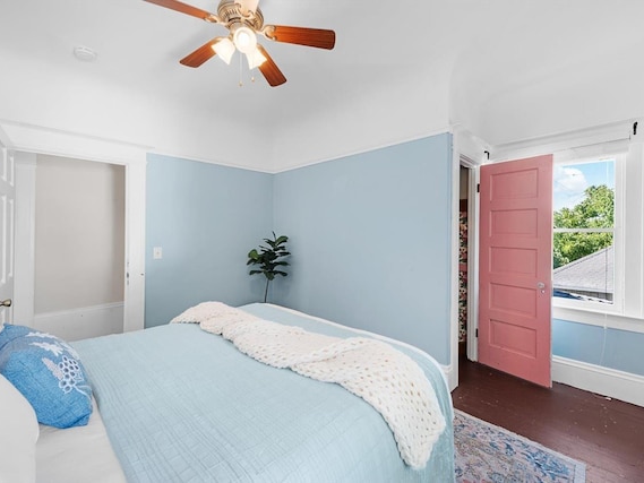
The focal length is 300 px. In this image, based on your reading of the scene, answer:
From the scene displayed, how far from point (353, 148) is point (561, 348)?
8.61ft

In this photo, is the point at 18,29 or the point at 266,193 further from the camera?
the point at 266,193

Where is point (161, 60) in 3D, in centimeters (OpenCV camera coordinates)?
(-122, -138, 232)

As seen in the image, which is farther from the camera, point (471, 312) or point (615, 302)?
point (471, 312)

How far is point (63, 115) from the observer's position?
2484 millimetres

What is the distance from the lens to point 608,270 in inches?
98.5

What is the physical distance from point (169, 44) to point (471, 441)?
3300 mm

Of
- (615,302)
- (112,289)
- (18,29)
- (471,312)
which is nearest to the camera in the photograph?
(18,29)

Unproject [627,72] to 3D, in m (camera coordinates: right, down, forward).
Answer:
(2.27, -1.25, 2.21)

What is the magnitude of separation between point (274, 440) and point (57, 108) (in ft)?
9.93

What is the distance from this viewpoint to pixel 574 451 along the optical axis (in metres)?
1.77

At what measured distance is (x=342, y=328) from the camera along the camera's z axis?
181 cm

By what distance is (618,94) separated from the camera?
2.28 m

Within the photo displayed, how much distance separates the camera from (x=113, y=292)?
3682 mm

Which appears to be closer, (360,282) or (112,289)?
(360,282)

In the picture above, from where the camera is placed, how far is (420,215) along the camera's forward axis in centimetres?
254

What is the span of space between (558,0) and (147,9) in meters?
2.39

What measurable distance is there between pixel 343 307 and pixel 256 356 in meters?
1.85

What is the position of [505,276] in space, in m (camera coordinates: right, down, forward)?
(1.73, 0.33, 2.81)

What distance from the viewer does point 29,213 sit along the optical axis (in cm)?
306

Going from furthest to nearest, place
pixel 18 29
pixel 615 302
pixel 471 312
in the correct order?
pixel 471 312 > pixel 615 302 > pixel 18 29

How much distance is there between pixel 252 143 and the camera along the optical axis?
367 centimetres

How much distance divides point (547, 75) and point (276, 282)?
3.40 meters
